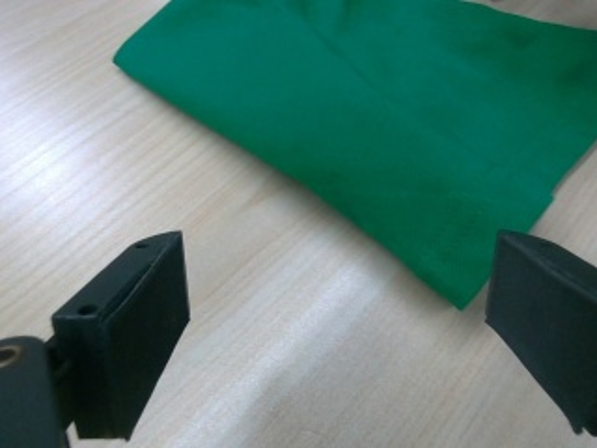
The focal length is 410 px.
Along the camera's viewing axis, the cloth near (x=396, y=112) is 198 millimeters out.
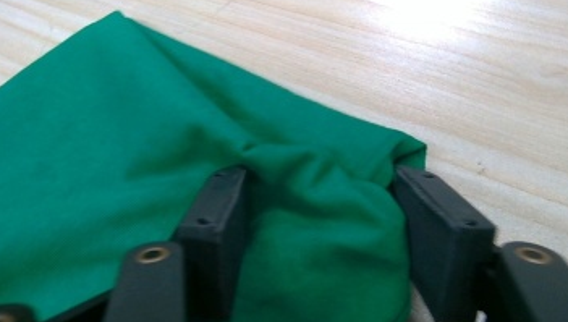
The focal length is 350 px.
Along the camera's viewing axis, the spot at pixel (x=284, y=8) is 163 millimeters out.
